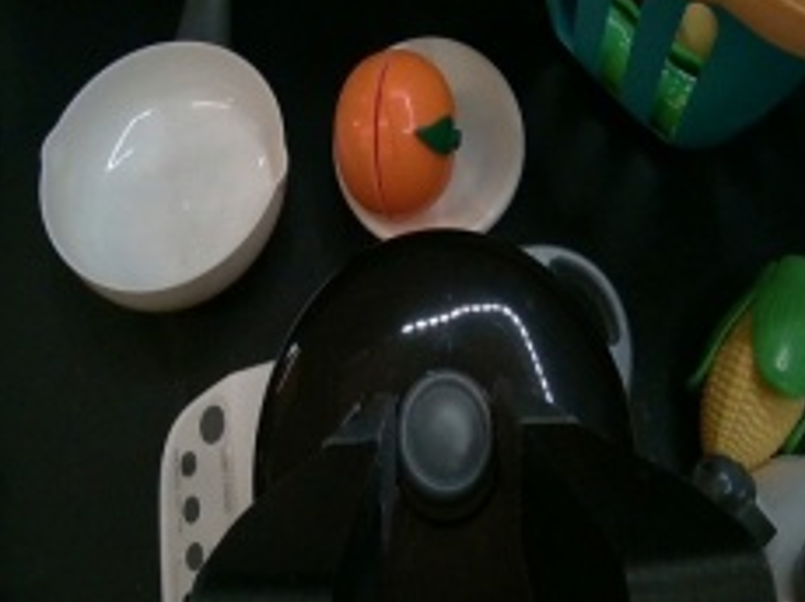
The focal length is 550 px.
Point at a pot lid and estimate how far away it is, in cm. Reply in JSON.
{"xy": [442, 432], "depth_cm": 14.2}
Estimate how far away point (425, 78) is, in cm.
25.0
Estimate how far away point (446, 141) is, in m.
0.253
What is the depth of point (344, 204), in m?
0.300
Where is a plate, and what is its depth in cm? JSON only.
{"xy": [491, 134], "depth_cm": 29.8}
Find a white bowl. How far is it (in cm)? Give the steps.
Position in the image: (166, 166)
Edge pixels: (83, 88), (253, 259)
Size in the image = sqrt((253 - 83)^2 + (259 - 88)^2) = 241 px
True size ≈ 12.0 cm
Depth = focal length * true size / size in the image = 550 * 12.0 / 241 = 27.4 cm
